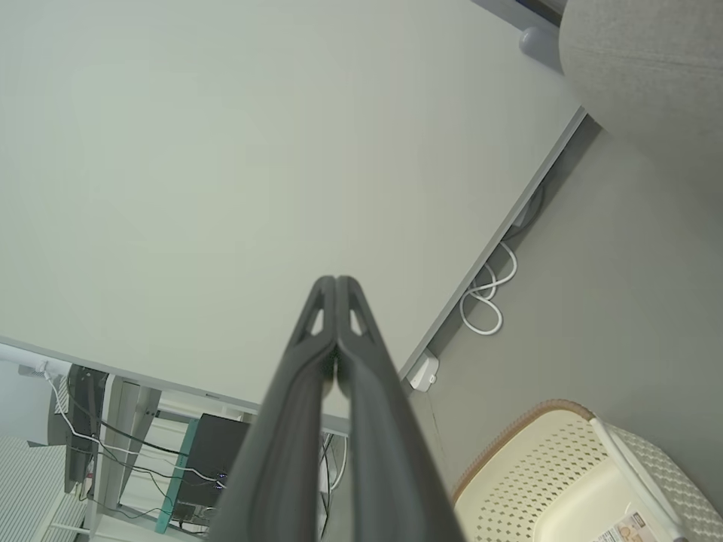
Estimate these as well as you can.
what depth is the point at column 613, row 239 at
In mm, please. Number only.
608

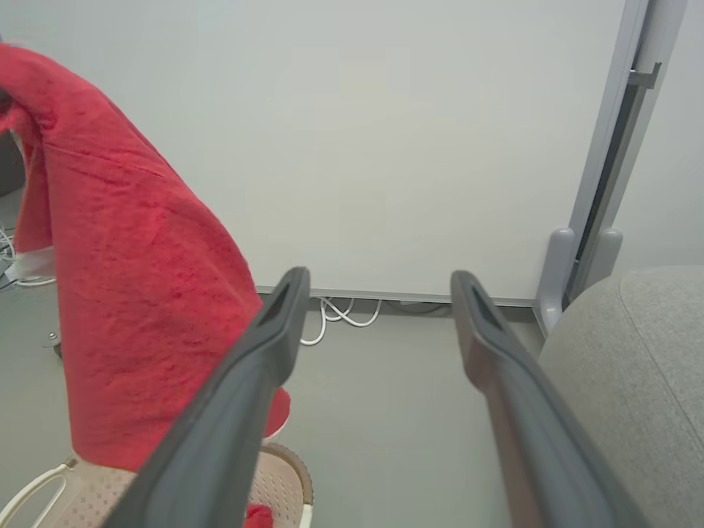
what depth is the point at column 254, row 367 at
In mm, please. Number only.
75

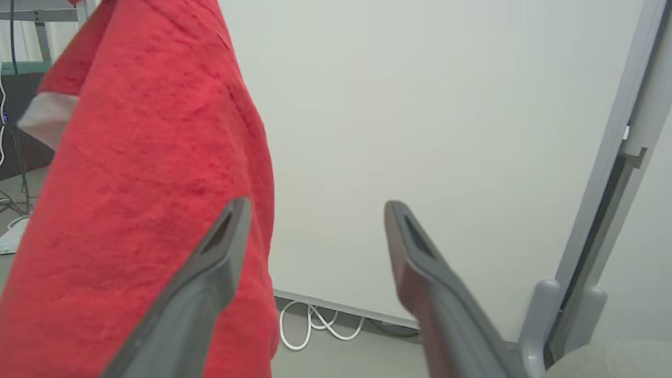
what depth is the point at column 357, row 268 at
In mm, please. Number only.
731

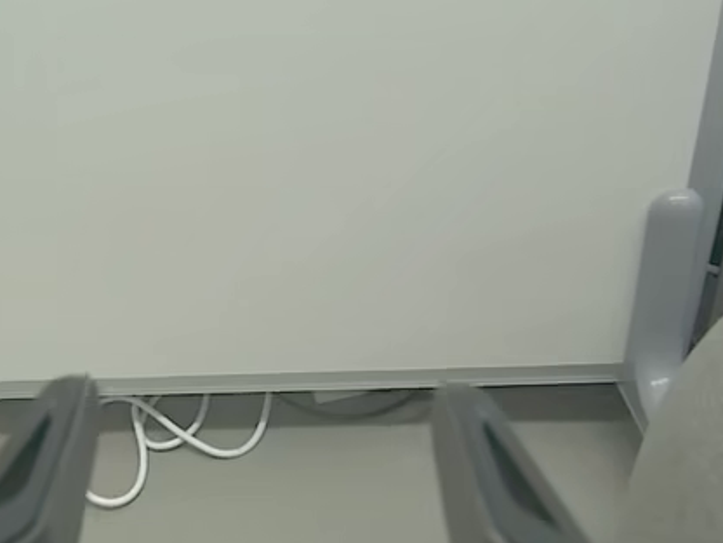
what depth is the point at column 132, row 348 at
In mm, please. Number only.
742

